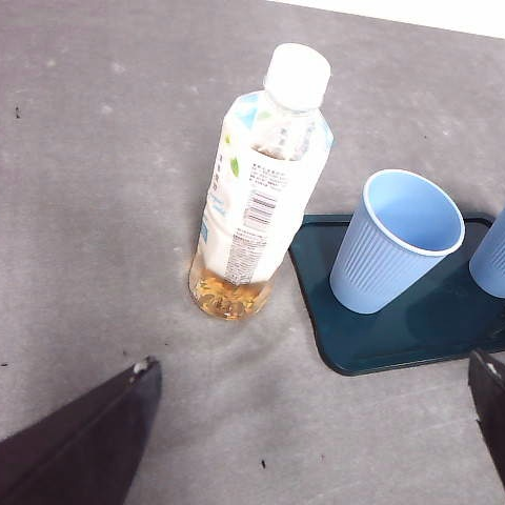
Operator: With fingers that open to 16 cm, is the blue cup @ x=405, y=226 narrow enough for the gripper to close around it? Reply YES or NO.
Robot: YES
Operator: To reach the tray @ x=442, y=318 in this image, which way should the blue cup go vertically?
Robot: down
